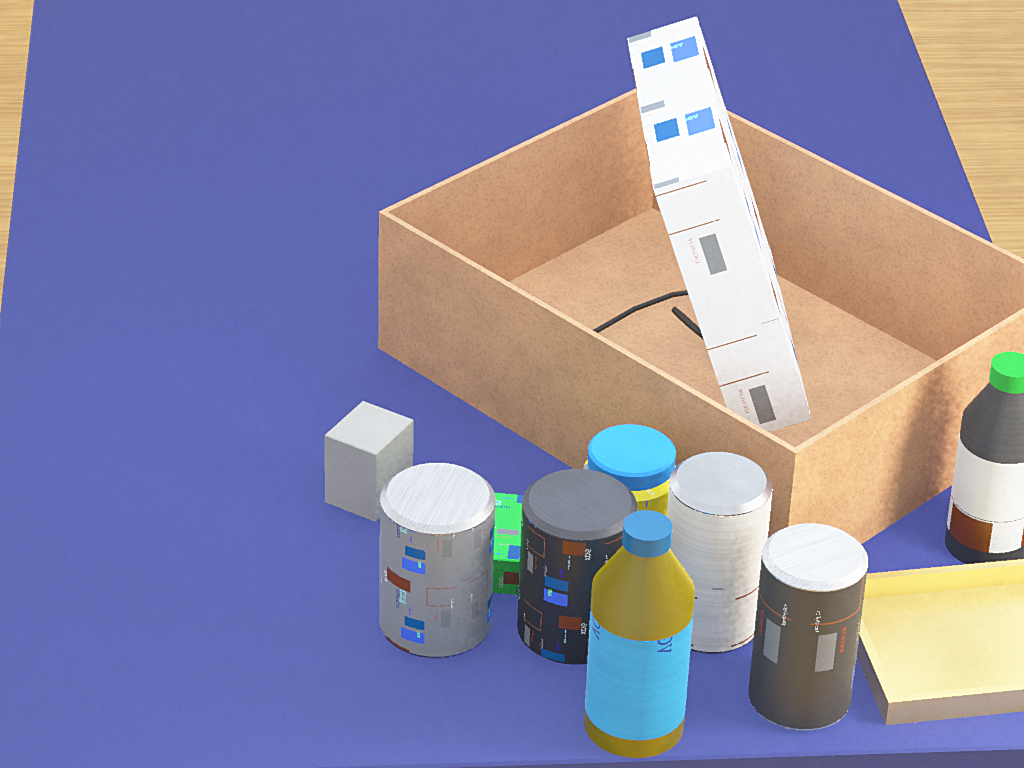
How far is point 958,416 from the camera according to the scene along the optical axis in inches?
82.16

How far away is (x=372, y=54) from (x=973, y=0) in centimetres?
162.9

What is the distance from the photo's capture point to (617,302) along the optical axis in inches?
90.51

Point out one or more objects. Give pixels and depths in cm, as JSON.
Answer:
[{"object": "can", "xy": [807, 626], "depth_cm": 185.2}]

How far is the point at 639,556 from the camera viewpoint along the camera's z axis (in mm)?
1810

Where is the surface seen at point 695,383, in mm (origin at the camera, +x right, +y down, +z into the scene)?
(136, 0, 2213)

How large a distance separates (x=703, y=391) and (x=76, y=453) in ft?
1.507

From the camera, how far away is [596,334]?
2053mm

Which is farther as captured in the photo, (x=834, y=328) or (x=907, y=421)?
(x=834, y=328)

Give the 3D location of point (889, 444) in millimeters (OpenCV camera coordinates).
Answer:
(256, 41, 2033)

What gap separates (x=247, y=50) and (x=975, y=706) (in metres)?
1.005

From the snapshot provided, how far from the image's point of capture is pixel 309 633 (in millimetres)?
1970

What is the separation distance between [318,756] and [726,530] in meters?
0.294

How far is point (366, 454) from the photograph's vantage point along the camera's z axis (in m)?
2.040

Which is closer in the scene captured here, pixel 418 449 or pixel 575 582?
pixel 575 582

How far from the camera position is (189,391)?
2.191 m

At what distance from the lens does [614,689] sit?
1.853 metres

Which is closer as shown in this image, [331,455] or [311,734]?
[311,734]
